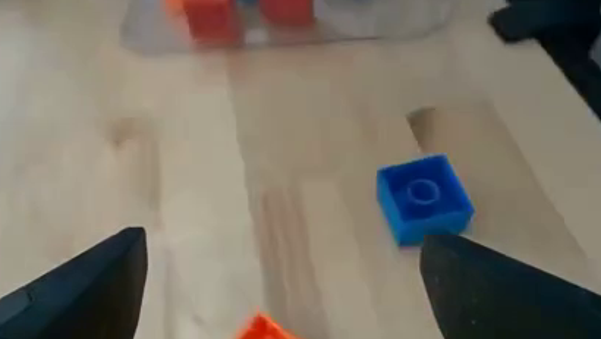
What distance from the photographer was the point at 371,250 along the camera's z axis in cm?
22.8

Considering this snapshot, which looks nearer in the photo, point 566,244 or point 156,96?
point 566,244

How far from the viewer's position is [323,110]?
0.281 meters

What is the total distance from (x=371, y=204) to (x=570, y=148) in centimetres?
10.4

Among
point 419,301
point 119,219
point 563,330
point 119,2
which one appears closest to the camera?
point 563,330

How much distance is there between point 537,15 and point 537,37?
1.4 centimetres

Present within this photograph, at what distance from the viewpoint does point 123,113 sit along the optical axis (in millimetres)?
291

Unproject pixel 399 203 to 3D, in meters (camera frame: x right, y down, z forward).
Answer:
(0.043, 0.015, 0.221)

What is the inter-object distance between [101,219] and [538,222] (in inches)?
8.54

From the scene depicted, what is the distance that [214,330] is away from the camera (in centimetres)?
20.9

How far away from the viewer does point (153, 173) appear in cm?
26.2

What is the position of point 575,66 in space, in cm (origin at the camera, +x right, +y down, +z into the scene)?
(15.2, -5.7, 28.6)

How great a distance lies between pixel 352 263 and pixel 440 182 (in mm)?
55

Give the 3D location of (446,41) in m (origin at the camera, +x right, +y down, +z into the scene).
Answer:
(0.089, -0.079, 0.307)

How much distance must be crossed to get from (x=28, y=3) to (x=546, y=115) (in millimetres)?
389

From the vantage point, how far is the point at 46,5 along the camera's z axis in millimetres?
371

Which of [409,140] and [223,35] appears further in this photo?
[223,35]

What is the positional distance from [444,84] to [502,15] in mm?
65

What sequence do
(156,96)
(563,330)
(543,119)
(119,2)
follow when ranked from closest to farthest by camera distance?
(563,330)
(543,119)
(156,96)
(119,2)

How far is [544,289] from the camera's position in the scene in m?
0.080

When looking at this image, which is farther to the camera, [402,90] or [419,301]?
[402,90]

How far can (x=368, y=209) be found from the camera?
241 millimetres

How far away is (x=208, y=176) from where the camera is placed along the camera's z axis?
258 millimetres
